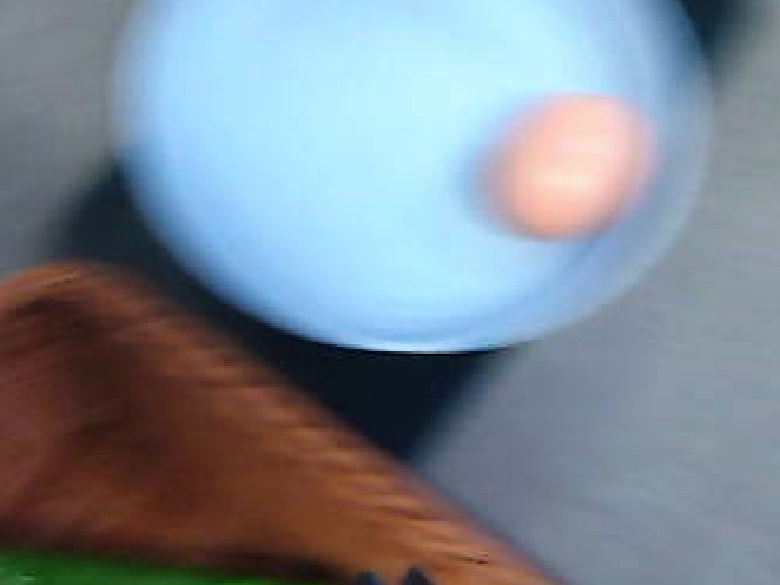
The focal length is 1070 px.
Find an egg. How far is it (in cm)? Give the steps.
Pixel: (571, 166)
Endpoints: (493, 166), (651, 166)
Size in the image = 651 - 493 = 158 px
Real size ≈ 6.1 cm
Depth = focal length × real size / size in the image = 1070 × 6.1 / 158 = 41.3 cm
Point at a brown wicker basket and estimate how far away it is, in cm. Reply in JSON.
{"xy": [109, 425], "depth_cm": 39.0}
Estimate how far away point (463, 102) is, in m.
0.430
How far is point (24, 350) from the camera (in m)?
0.360
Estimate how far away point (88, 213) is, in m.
0.429
